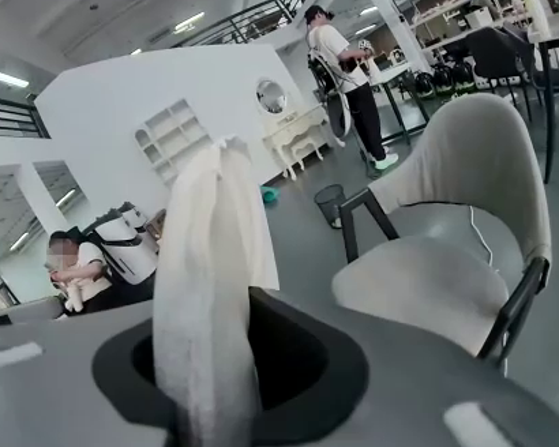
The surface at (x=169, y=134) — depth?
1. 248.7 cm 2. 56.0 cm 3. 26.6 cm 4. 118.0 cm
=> 1.
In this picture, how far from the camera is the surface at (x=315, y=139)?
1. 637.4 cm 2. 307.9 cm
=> 2.
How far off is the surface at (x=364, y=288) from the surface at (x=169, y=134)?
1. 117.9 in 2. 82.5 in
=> 1.
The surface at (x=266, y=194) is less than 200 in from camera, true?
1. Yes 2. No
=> 1.
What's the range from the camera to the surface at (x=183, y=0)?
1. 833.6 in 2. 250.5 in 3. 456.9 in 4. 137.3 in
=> 4.
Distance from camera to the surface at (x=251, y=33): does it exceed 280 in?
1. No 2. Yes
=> 1.
